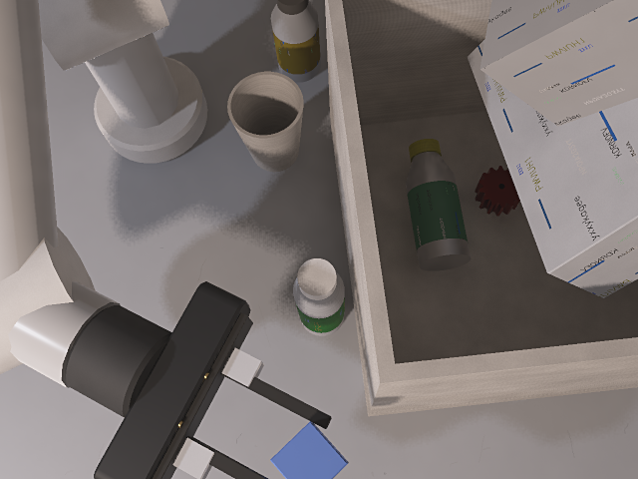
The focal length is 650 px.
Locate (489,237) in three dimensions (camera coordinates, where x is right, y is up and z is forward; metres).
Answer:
(0.164, 0.002, 0.632)

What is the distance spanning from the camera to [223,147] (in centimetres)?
68.0

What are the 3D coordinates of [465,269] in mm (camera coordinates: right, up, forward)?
(138, -29, 622)

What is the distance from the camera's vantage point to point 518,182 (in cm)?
45.1

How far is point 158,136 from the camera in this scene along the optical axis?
64.8 cm

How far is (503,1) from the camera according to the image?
1.349ft

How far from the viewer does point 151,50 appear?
57.1 centimetres

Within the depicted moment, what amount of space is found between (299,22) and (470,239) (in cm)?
26.3

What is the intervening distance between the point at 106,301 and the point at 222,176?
0.252 meters

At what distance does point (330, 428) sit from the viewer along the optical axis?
1.905 feet

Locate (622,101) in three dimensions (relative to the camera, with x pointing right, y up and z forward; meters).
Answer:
(0.184, 0.084, 0.401)

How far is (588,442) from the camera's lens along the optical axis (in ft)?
1.866

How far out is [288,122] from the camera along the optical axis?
2.159 feet

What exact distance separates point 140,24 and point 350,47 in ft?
0.565

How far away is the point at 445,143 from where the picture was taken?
66.9 cm

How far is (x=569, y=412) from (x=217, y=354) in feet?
1.083

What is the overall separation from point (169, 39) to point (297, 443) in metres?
0.500

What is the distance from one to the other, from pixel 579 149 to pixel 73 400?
47.7 cm
